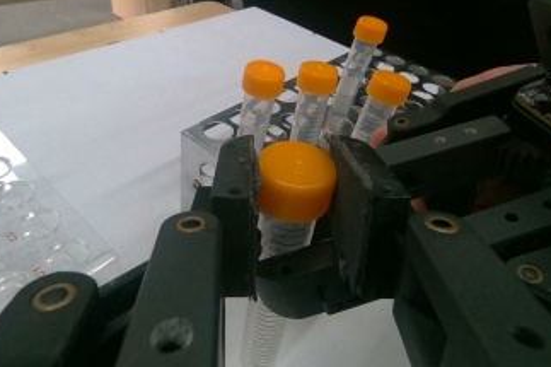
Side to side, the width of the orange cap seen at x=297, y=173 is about two centimetres.
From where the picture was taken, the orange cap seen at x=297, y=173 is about nine centimetres away.
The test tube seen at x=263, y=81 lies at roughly eighteen centimetres from the camera.
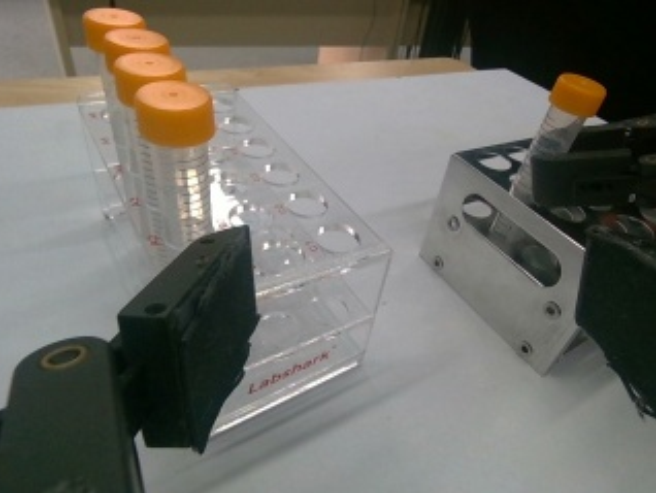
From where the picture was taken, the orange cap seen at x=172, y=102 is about twelve centimetres away.
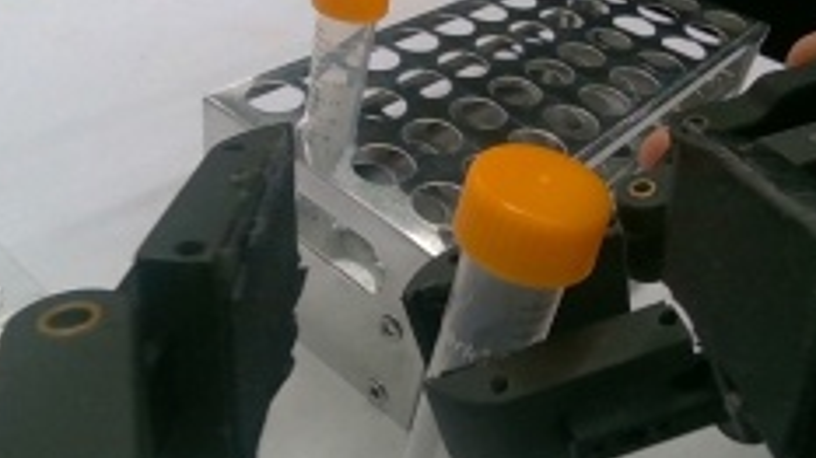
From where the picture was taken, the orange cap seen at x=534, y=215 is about ten centimetres away.
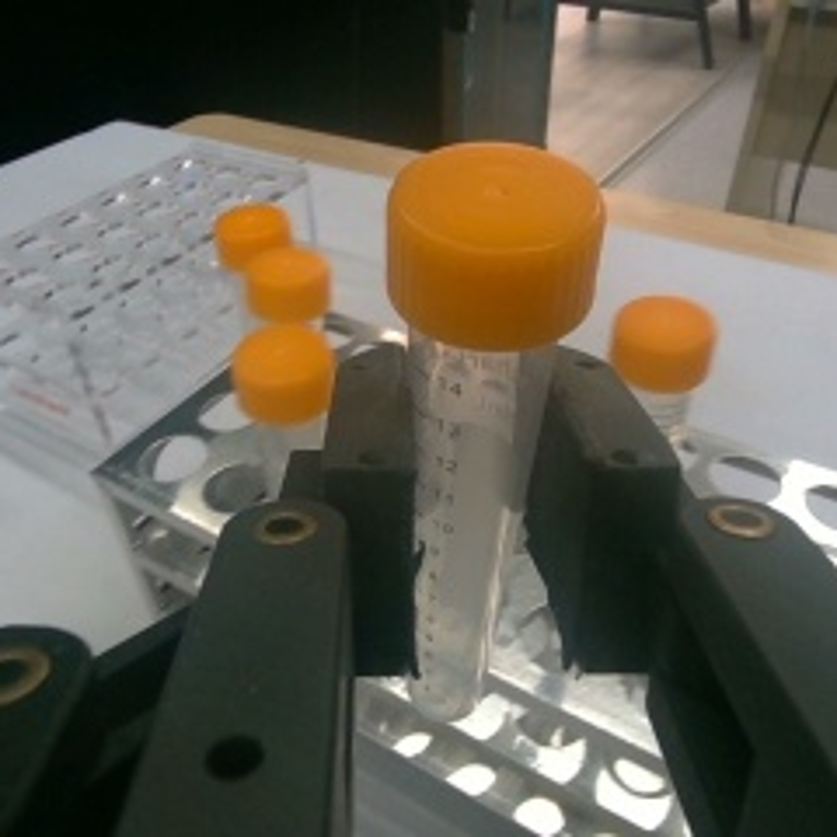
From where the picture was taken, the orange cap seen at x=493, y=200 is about seven centimetres away.
